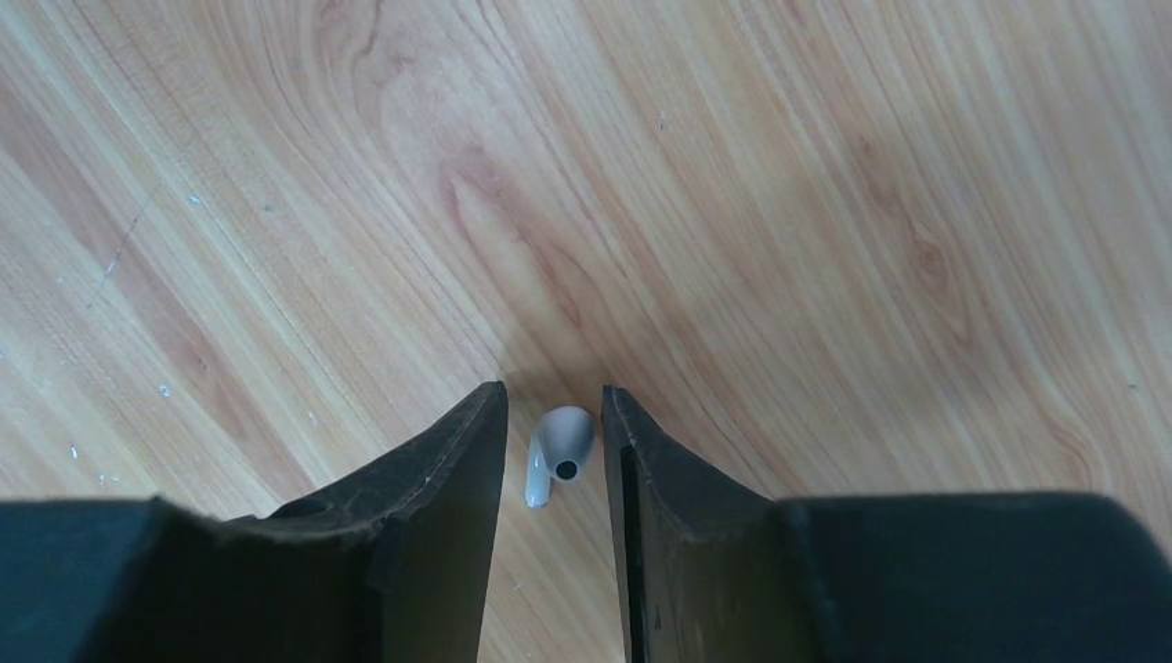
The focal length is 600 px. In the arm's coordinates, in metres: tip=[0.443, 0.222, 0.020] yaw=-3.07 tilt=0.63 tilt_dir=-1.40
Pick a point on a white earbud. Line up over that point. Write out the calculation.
White earbud: pixel (559, 442)
Spot straight below the gripper: (558, 394)
Error right in the picture ≈ 0.001 m
Error up in the picture ≈ -0.011 m
Picture right, in the arm's axes = (cos(yaw), sin(yaw)) = (cos(-3.07), sin(-3.07)) = (-0.997, -0.072)
Picture up, in the arm's axes = (-sin(yaw), cos(yaw)) = (0.072, -0.997)
Move = error right · picture right + error up · picture up = 0.001 · (-0.997, -0.072) + (-0.011) · (0.072, -0.997) = (-0.002, 0.011) m
New position = tip + move = (0.443, 0.222) + (-0.002, 0.011) = (0.441, 0.233) m
Length of the move = √((-0.002)² + 0.011²) = 0.011 m
Lined up before moving (within 0.02 m)? 0.011 < 0.02, so yes
